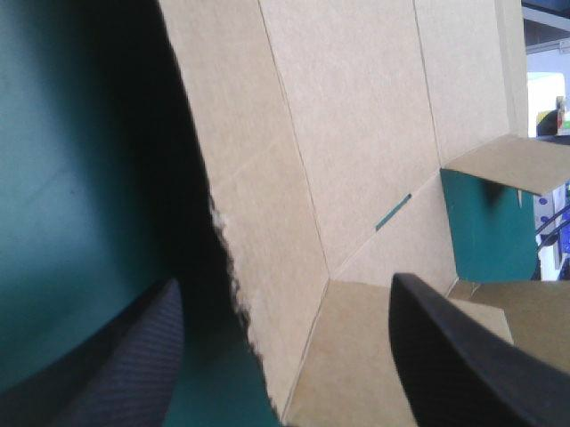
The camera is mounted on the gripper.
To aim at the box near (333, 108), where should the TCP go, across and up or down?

right 2.9cm, up 2.8cm

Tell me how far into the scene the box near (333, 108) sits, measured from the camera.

~24.7cm

